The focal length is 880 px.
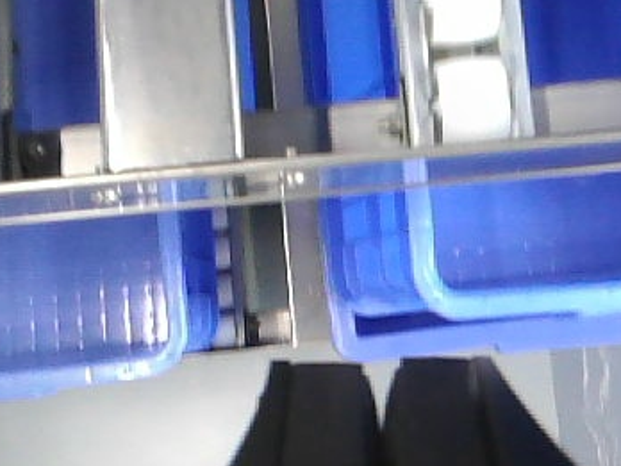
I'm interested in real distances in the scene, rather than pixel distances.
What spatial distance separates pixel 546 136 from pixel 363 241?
347 mm

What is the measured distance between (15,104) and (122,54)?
7.2cm

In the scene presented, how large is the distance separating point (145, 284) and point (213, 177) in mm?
613

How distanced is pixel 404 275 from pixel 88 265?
432 mm

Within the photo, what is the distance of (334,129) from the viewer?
27.1cm

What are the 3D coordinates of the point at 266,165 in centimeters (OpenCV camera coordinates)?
(-1.3, -2.1, 26.9)

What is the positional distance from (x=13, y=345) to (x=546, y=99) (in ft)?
2.445

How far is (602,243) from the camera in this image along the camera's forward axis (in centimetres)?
86.6

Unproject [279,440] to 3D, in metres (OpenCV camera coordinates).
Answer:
(-0.003, 0.023, 0.100)

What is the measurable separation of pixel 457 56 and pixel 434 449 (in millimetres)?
191

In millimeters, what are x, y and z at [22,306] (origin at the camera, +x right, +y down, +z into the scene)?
(-278, 70, 887)

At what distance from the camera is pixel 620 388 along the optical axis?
945 millimetres

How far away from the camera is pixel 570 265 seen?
2.856 ft

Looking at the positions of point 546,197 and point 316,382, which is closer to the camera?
point 316,382

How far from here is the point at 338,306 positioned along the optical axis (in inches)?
27.52

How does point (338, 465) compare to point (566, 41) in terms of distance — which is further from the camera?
point (566, 41)

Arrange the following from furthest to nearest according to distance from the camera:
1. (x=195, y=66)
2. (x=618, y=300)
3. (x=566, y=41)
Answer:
(x=566, y=41)
(x=618, y=300)
(x=195, y=66)

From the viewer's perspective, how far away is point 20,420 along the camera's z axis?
956mm

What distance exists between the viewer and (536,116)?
27.3 centimetres

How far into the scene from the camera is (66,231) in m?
0.853

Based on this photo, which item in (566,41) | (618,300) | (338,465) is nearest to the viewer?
(338,465)

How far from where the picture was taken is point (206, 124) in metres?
0.250

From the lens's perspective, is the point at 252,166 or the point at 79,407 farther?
the point at 79,407
